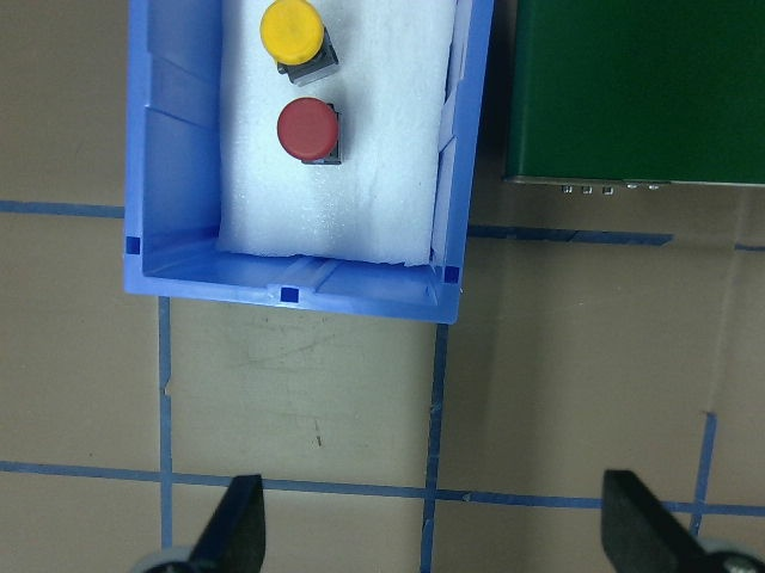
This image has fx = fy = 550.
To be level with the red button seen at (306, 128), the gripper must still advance 198 millimetres.
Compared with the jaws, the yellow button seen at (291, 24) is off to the left.
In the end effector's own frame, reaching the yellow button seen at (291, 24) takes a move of 71 millimetres left, 196 millimetres up and 196 millimetres forward.
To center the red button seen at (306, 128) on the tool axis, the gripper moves 63 millimetres left and 135 millimetres up.
